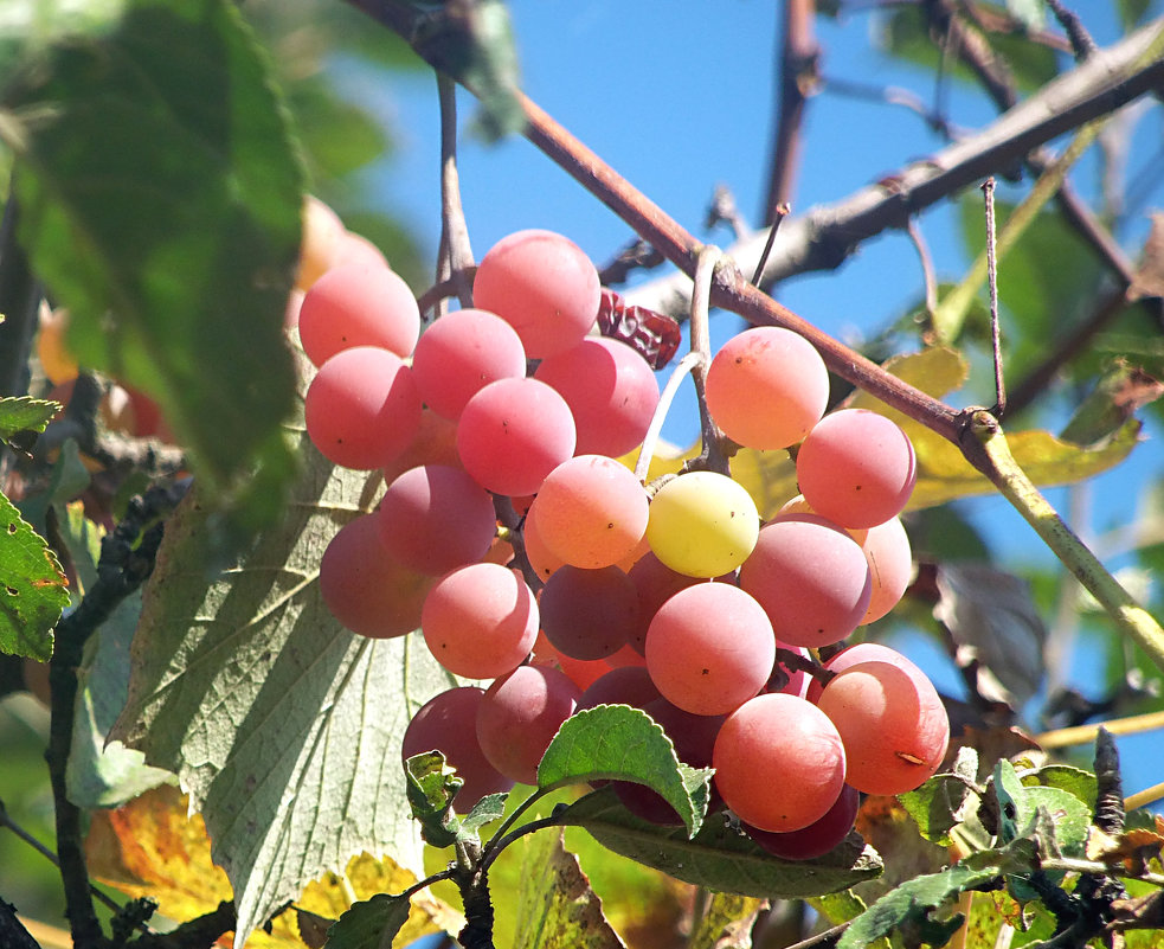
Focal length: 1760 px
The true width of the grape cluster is 0.084 meters.
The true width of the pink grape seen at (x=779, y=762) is 0.019 meters.
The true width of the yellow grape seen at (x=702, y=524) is 0.016 meters.
